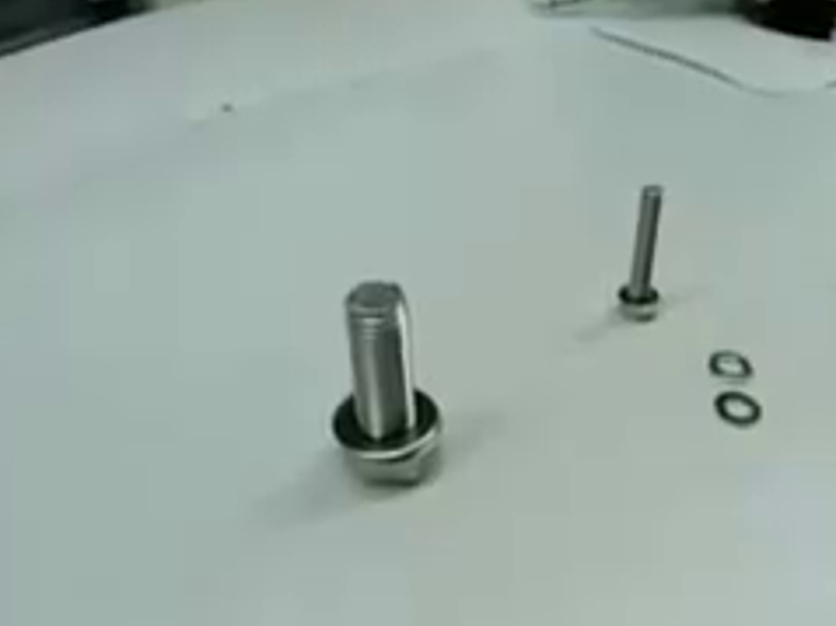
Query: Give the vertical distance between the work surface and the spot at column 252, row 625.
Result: approximately 0.0cm
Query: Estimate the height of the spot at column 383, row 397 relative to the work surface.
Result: approximately 3.6cm
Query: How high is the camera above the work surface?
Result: approximately 19.5cm
